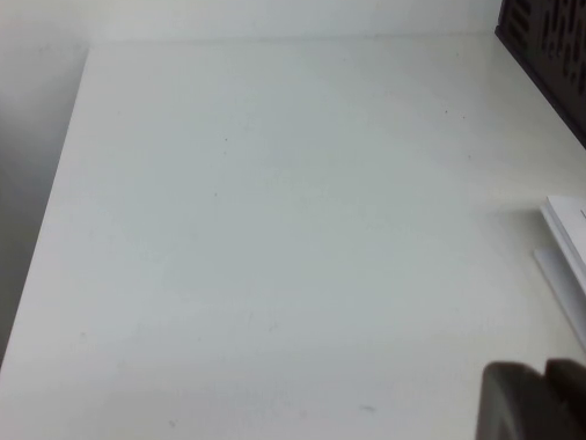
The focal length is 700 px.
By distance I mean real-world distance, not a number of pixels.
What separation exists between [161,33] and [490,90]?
0.26 m

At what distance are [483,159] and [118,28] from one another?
30.7 cm

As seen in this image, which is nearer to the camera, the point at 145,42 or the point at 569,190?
the point at 569,190

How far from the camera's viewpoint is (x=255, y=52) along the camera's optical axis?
567 mm

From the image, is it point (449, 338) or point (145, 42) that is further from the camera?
point (145, 42)

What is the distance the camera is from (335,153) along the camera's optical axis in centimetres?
45.7

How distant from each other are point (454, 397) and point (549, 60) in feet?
1.02

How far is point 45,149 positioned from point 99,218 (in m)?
0.27

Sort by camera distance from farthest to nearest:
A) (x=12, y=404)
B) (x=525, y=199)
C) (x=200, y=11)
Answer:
(x=200, y=11) → (x=525, y=199) → (x=12, y=404)

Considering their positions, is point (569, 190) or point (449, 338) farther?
point (569, 190)

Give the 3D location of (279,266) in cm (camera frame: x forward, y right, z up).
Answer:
(36.9, -0.7, -2.5)

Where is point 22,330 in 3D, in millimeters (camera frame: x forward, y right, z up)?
(328, -129, -53)

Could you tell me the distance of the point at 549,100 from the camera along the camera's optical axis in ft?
1.71

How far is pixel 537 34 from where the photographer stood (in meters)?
0.54

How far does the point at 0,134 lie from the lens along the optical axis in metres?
0.61

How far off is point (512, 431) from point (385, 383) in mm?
223

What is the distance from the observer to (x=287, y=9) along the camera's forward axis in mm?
575

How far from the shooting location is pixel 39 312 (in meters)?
0.34

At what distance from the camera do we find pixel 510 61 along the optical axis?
1.856 feet

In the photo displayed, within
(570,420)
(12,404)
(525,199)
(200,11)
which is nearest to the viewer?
(570,420)

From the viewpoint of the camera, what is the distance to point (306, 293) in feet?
1.16

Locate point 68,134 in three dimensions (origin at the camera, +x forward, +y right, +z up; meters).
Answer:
(0.465, -0.150, 0.057)

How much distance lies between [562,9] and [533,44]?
0.05 meters
